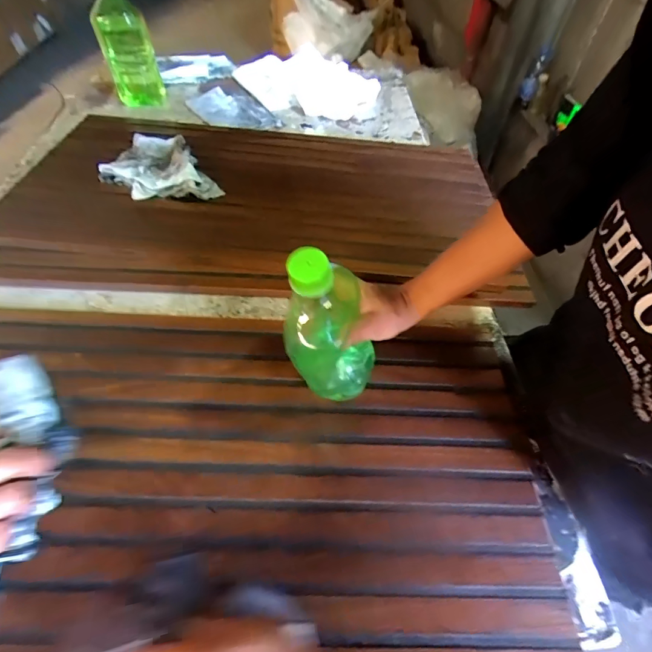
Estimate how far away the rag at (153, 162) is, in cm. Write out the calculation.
Endpoints: (100, 181), (213, 181)
True size ≈ 18.5 cm
Size in the image = 213 - 100 = 113 px
Focal length ≈ 360 px
Depth = focal length · true size / size in the image = 360 · 18.5 / 113 = 58.9 cm
